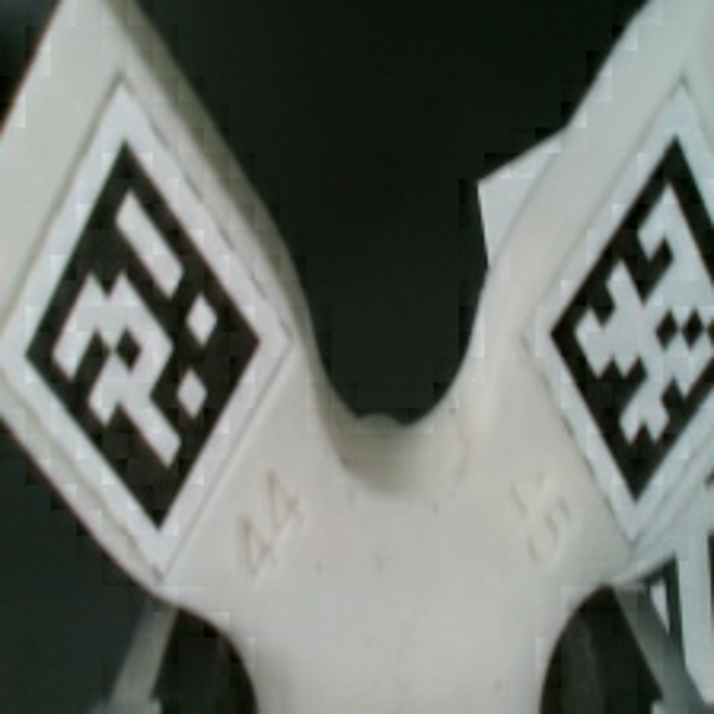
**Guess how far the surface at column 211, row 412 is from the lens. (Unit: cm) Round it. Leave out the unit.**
6

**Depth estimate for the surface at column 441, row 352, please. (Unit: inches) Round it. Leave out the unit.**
7

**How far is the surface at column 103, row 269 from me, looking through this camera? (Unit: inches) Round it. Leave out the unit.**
2

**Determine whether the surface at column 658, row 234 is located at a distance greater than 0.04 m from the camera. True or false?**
true

